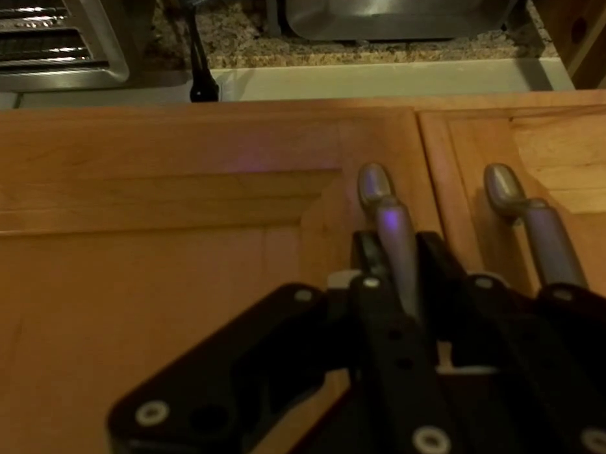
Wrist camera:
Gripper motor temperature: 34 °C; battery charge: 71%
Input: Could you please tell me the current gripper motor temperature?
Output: It is 34 °C.
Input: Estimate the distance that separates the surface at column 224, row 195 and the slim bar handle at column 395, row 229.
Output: 0.080 m
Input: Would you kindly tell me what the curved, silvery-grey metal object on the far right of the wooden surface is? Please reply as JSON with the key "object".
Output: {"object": "cabinet handle"}
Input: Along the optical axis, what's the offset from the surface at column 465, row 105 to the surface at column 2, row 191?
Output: -0.030 m
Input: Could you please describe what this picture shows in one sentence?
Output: A black robotic gripper is positioned around a metal handle on a wooden cabinet door, with a speckled countertop and some metal items visible at the top.
